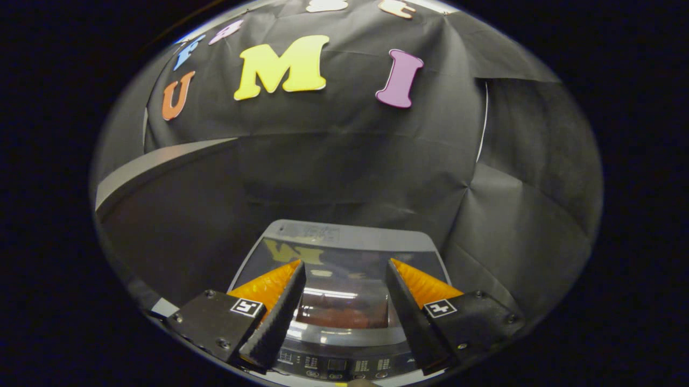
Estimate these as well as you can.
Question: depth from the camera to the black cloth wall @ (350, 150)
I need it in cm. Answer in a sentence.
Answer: The distance from the camera to the black cloth wall @ (350, 150) comes out to 61.2 centimetres.

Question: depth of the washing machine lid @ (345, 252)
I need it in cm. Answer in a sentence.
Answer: The distance from the camera to the washing machine lid @ (345, 252) comes out to 28.9 centimetres.

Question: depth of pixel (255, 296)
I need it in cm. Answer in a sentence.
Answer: The distance from the camera to pixel (255, 296) comes out to 7.6 centimetres.

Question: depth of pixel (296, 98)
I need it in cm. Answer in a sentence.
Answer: The distance from the camera to pixel (296, 98) comes out to 48.4 centimetres.

